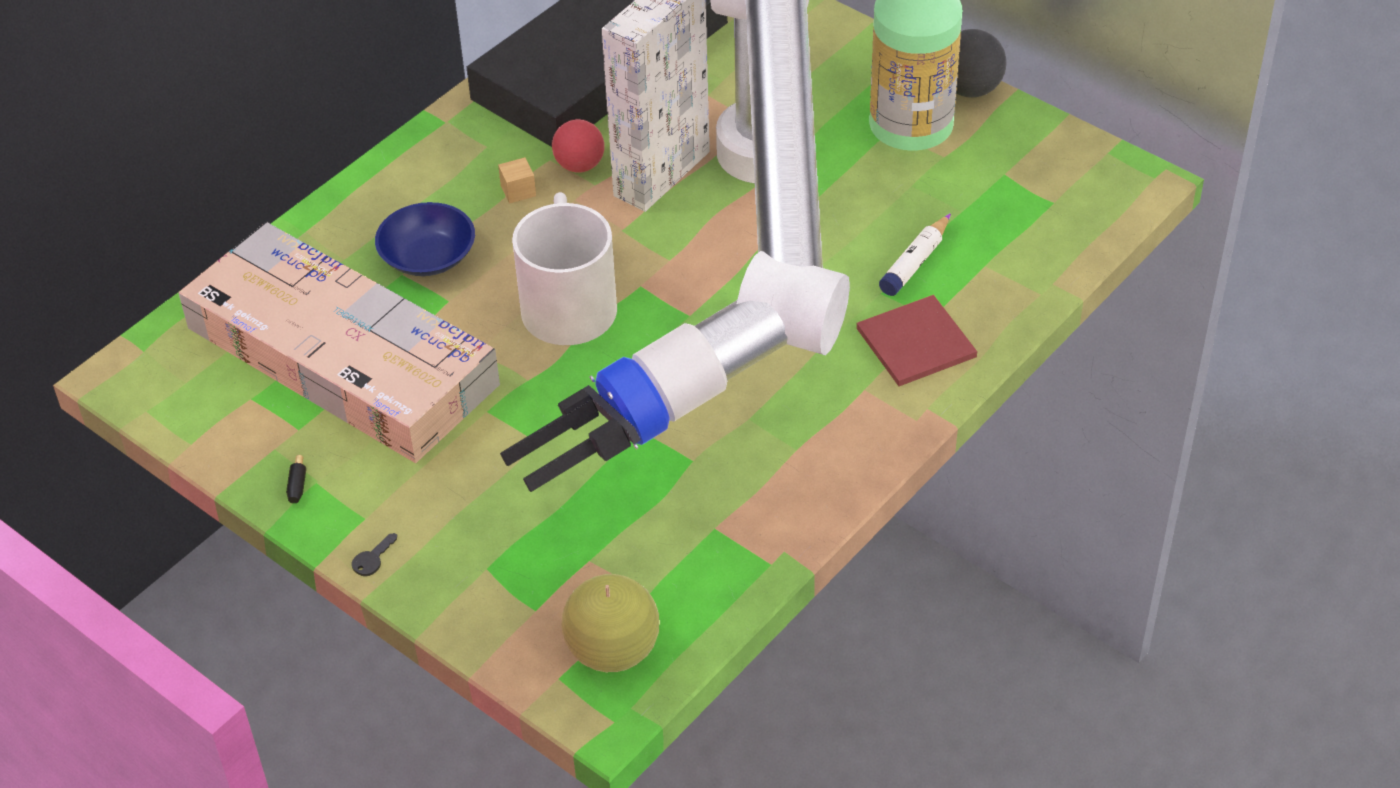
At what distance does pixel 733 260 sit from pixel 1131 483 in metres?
0.612

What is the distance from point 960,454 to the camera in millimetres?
2386

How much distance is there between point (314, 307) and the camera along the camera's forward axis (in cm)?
171.7

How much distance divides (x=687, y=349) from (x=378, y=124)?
38.88 inches

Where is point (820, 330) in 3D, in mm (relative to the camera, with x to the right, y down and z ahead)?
(82, -43, 1547)

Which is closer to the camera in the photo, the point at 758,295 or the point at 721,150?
the point at 758,295

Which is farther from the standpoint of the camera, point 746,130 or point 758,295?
point 746,130

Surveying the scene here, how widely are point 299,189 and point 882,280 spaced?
0.843 m

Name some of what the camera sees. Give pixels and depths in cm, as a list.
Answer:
- bowl (425,238): 181.8 cm
- tile (916,340): 172.7 cm

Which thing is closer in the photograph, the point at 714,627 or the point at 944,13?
the point at 714,627

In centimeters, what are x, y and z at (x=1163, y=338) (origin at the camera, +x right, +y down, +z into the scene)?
(42.0, -5.0, 206.8)

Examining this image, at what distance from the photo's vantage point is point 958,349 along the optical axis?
1.720m

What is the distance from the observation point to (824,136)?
189.4cm

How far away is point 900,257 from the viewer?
5.827ft

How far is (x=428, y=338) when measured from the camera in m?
1.693

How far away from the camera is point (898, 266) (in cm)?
176.7

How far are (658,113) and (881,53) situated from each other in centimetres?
18.9

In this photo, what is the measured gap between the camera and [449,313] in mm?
1767
